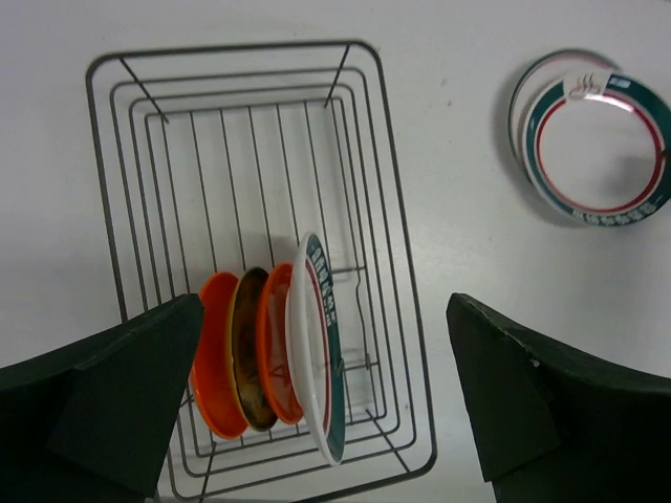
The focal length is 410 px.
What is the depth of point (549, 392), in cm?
7.8
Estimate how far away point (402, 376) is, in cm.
48.4
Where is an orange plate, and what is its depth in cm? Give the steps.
Pixel: (211, 383)
Endpoints: (210, 277), (220, 436)
Size in pixels = √((220 - 210)² + (436 - 277)²) = 159 px
Real size ≈ 13.1 cm
Depth = focal length × real size / size in pixels = 410 × 13.1 / 159 = 33.8 cm
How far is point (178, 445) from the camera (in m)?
0.441
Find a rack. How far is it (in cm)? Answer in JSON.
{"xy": [236, 149], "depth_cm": 45.0}
